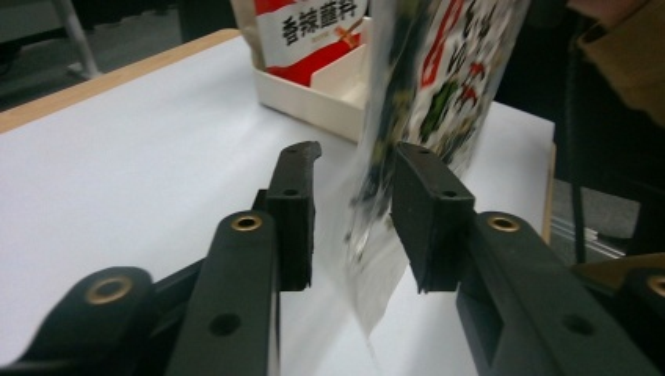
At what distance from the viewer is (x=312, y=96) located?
0.369 meters

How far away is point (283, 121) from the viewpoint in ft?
1.334

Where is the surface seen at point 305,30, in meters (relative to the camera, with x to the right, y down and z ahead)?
(-0.029, -0.168, 0.361)

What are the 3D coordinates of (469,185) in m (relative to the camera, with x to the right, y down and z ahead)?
(0.145, -0.003, 0.360)

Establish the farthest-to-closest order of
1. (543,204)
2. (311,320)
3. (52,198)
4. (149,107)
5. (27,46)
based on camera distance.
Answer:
(27,46) → (149,107) → (543,204) → (52,198) → (311,320)

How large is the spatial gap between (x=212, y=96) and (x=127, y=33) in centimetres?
215.8

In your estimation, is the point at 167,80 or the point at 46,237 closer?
the point at 46,237

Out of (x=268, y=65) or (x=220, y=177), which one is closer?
(x=220, y=177)

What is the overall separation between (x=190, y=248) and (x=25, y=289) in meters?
0.107

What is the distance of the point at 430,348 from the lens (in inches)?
9.14

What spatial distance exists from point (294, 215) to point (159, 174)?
0.952 ft

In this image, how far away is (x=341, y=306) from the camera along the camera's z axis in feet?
0.813

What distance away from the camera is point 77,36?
59.52 inches

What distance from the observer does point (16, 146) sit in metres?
0.330

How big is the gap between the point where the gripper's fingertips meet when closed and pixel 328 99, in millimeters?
269

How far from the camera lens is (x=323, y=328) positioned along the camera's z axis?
23.4cm

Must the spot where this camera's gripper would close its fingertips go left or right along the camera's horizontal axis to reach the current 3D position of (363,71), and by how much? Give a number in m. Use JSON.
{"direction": "right", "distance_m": 0.037}

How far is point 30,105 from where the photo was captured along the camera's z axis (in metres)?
0.401

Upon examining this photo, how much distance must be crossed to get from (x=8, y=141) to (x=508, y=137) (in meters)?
0.558

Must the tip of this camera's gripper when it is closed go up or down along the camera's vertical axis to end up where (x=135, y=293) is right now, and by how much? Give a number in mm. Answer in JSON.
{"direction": "down", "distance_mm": 22}

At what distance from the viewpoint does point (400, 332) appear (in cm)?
23.8

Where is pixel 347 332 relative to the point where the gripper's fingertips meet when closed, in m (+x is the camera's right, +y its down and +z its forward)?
(0.006, 0.104, 0.126)

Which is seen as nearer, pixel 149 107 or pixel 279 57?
pixel 279 57

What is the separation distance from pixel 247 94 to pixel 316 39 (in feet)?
0.399

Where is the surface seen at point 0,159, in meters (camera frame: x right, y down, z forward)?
(-0.309, -0.027, 0.315)

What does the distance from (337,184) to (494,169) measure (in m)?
0.186

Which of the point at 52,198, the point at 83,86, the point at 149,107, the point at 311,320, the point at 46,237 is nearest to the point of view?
the point at 311,320
